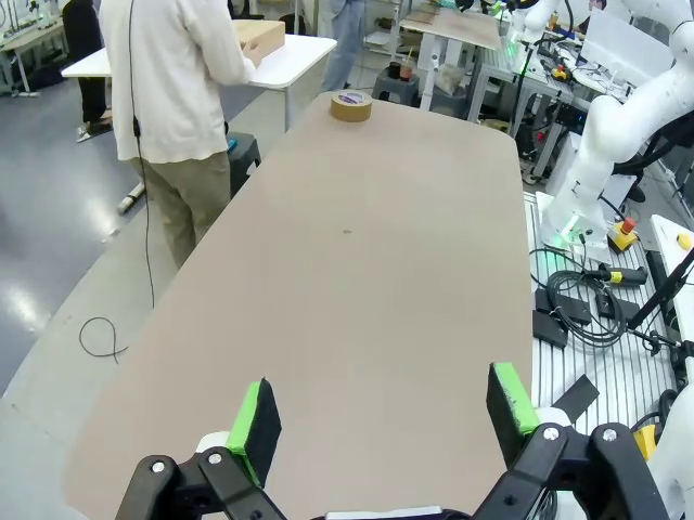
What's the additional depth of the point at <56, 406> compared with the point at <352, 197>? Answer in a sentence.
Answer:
That's about 44.8 cm.
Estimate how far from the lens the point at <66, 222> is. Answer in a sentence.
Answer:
The camera is 189.4 cm from the point at <66, 222>.
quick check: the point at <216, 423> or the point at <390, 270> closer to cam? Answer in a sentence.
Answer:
That would be the point at <216, 423>.
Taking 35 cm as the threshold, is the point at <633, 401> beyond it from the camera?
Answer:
Yes
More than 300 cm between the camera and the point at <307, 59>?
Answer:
No
